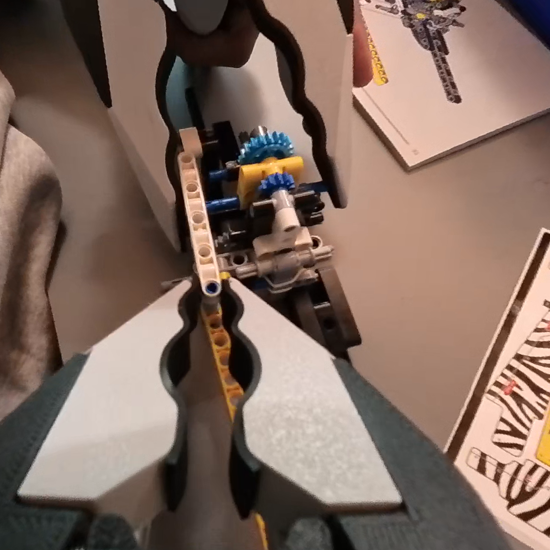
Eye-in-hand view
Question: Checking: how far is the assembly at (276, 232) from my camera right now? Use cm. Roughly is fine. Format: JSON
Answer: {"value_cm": 15}

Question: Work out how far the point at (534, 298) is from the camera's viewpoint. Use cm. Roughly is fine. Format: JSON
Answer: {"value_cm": 22}

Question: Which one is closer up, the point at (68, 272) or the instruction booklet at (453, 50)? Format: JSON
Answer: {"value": "point at (68, 272)"}

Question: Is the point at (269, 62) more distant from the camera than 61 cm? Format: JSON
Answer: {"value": false}

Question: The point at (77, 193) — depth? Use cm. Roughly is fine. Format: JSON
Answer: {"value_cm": 22}

